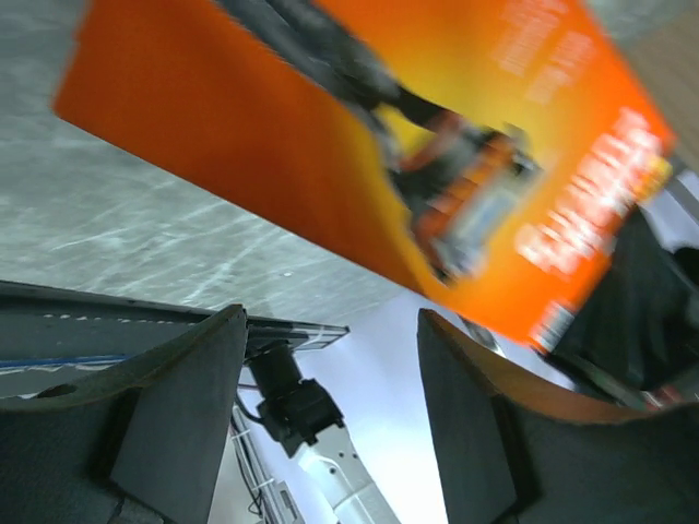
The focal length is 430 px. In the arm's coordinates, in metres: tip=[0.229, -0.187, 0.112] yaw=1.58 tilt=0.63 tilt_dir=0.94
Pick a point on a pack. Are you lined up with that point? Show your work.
Pack: at (360, 142)
Going straight down, the gripper lands at: (209, 99)
Offset right in the picture ≈ 0.028 m
Offset up in the picture ≈ 0.043 m, after correcting for the viewing angle (in raw pixels, the point is below the landing spot)
Picture right, in the arm's axes = (cos(yaw), sin(yaw)) = (cos(1.58), sin(1.58)) = (-0.009, 1.000)
Picture up, in the arm's axes = (-sin(yaw), cos(yaw)) = (-1.000, -0.009)
Move = offset right × picture right + offset up × picture up = 0.028 × (-0.009, 1.000) + 0.043 × (-1.000, -0.009) = (-0.043, 0.028) m
Goal = tip + move = (0.229, -0.187) + (-0.043, 0.028) = (0.186, -0.159) m
Distance to move = √((-0.043)² + 0.028²) = 0.051 m
Lined up (within 0.02 m)? 0.051 ≥ 0.02, so no
